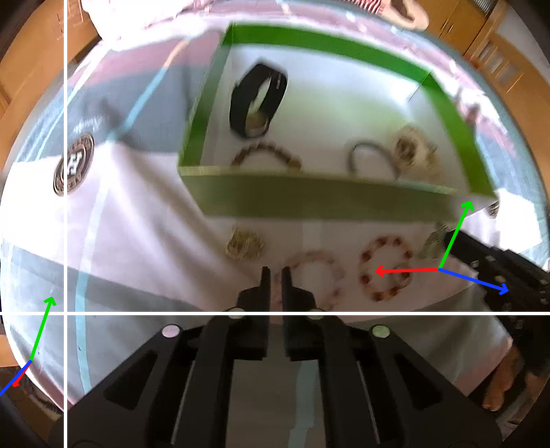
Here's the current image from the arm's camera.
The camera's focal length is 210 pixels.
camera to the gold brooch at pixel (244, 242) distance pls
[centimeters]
15.2 centimeters
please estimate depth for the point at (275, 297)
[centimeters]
14.7 centimeters
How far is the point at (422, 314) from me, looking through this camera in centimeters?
15.2 centimeters
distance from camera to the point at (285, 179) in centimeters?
10.3 centimeters
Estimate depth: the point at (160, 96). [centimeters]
19.7 centimeters
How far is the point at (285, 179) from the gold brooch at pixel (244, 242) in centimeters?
6.7 centimeters
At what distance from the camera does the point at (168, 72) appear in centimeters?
21.2 centimeters
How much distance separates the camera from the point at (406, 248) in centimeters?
17.0 centimeters
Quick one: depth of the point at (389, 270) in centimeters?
16.3 centimeters
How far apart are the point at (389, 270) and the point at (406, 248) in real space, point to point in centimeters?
3.0 centimeters
